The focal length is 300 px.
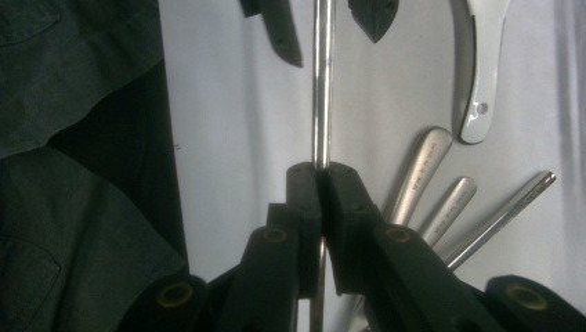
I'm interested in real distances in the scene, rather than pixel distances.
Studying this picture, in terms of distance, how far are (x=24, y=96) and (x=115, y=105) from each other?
0.051 metres

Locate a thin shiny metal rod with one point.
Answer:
(319,89)

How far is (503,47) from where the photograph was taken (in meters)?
0.175

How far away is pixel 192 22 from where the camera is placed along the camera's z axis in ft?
0.520

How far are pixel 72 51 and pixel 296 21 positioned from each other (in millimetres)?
146

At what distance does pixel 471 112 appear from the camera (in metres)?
0.166

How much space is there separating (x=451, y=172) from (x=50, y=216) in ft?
0.854

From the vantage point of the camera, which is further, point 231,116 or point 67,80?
point 67,80

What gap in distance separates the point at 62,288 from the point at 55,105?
0.410 feet

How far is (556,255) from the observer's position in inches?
7.23

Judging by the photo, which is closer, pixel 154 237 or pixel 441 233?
pixel 441 233

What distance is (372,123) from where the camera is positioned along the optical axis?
170mm

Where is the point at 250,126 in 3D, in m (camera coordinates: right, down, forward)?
(-0.023, -0.021, 0.164)

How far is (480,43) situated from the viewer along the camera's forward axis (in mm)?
162

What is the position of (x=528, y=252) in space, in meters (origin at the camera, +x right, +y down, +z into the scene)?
(0.144, 0.053, 0.182)

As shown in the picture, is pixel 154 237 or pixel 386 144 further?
pixel 154 237

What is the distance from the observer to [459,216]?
177 millimetres

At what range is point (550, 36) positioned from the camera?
0.177 meters
